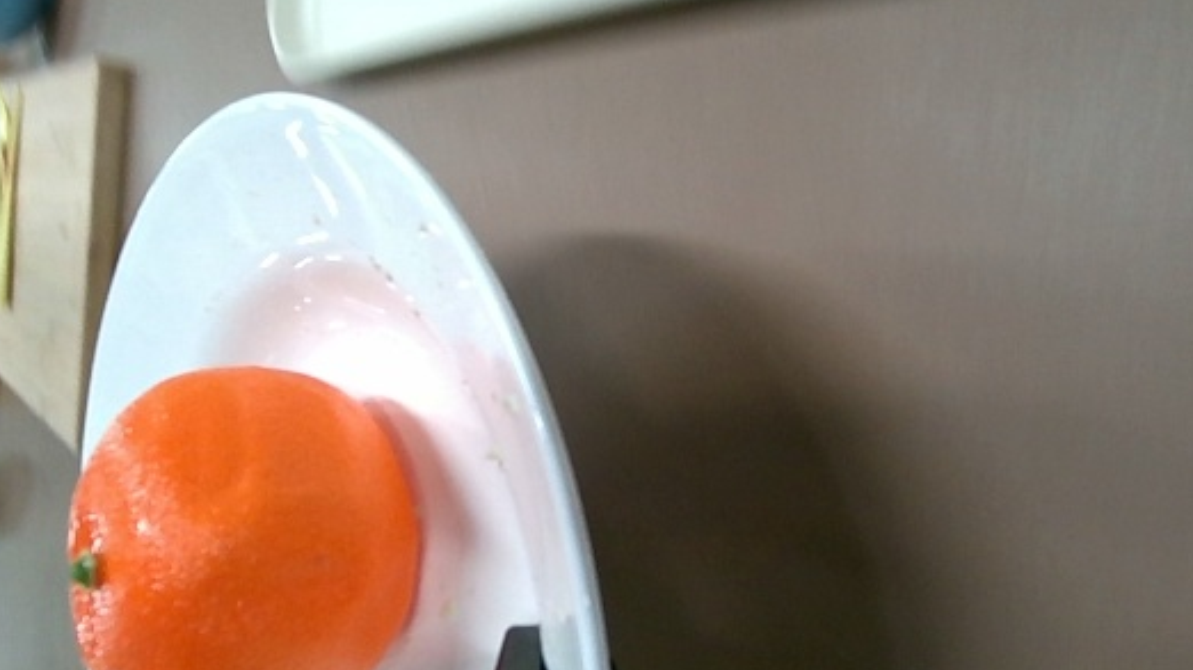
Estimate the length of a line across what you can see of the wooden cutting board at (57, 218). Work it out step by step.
Actual size ~ 24.8 cm
Opposite edges: (46, 422), (67, 66)
Size in the image = sqrt((67 - 46)**2 + (422 - 66)**2) = 357 px
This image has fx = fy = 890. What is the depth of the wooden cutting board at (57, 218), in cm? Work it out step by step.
Distance from the camera = focal length * actual size / size in the image = 890 * 24.8 / 357 = 61.8 cm
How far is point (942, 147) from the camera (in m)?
0.162
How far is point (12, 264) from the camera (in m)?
0.717
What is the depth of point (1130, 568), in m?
0.139
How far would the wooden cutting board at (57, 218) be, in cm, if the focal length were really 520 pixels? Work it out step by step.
Distance from the camera = focal length * actual size / size in the image = 520 * 24.8 / 357 = 36.1 cm
